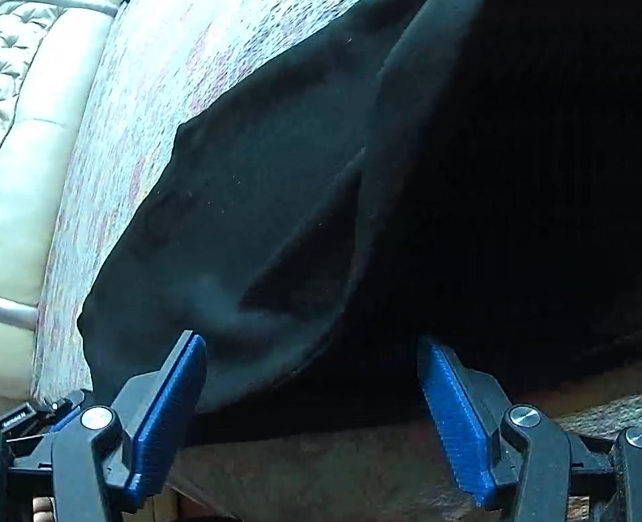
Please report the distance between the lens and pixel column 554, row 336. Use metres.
About 0.106 metres.
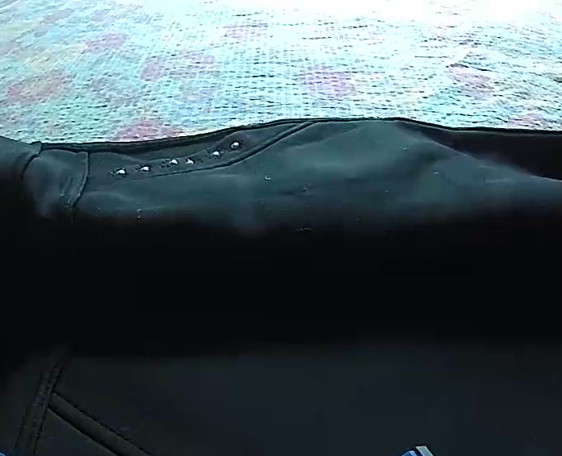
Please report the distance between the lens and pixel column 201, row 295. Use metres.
About 0.225 metres.
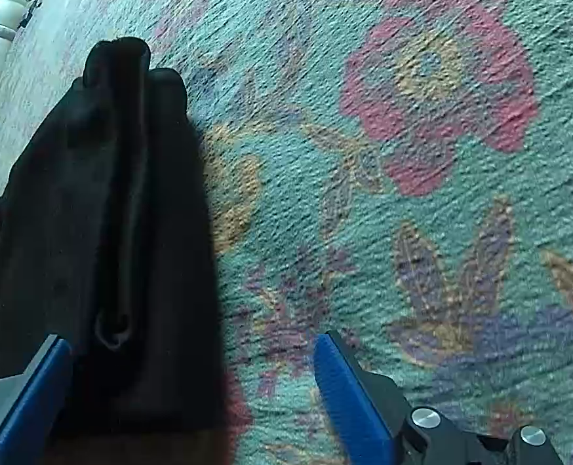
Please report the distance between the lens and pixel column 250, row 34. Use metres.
About 0.183 metres.
